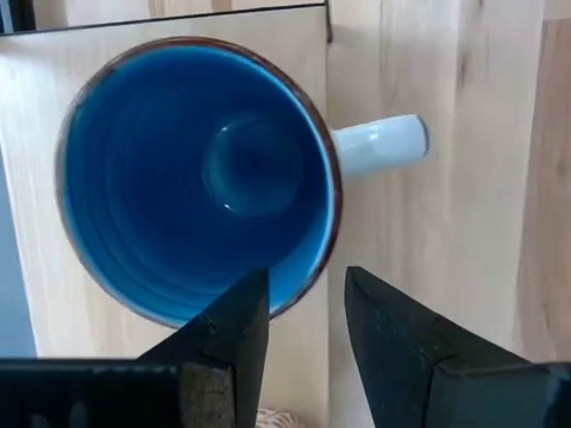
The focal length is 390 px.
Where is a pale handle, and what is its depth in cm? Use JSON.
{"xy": [382, 144], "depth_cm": 11.9}
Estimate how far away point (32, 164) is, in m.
0.231
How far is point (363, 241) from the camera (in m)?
0.253
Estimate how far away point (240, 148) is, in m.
0.201
